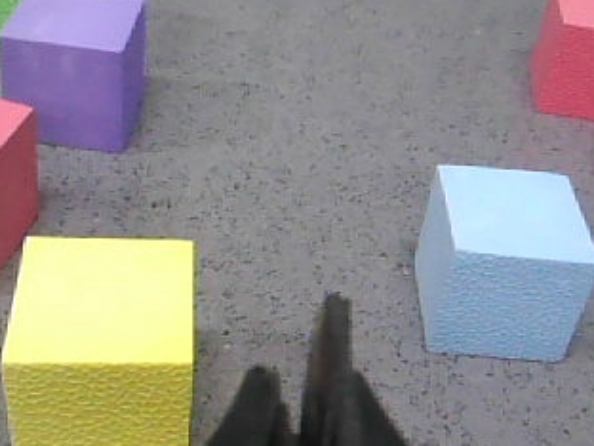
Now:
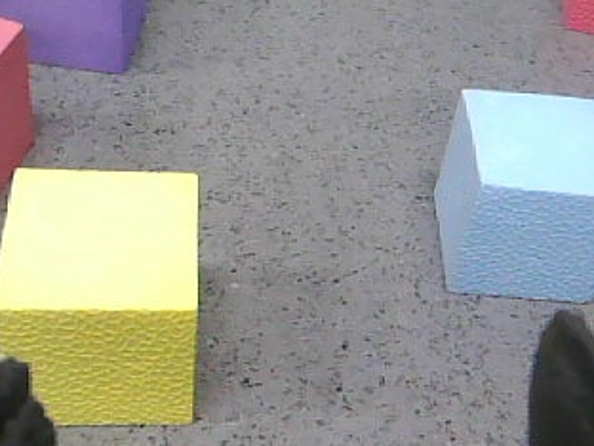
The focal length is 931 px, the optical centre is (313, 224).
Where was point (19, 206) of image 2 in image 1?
[29, 273]
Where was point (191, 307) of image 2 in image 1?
[188, 362]
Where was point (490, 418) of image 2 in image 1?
out of view
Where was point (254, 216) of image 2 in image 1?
[245, 282]
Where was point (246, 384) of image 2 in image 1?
hidden
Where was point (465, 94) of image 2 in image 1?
[440, 169]
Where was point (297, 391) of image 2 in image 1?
hidden
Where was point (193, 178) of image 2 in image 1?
[189, 245]
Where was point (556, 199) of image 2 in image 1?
[525, 263]
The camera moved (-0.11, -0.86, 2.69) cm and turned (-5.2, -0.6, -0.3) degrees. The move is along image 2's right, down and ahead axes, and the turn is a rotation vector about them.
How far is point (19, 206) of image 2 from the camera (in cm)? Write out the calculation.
Same point in image 1: (29, 273)
Lens distortion: small
With the camera's turn undone = (29, 273) rotated by (5.2, 0.6, 0.3) degrees = (40, 187)
Shift in x = 40 - 19 = 21 px
Pixels from centre = 40 - 313 = -273 px
Depth = (focal length × move right - pixels from centre × move ahead) / shift = (931 × (-0.11) - (-273) × 2.69) / 21 = (-102.41 - (-734.37)) / 21 = 631.96 / 21 = 30.1 cm
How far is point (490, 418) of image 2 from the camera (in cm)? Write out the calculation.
Same point in image 1: out of view, so can't triangulate
Depth ≈ 33.3 cm
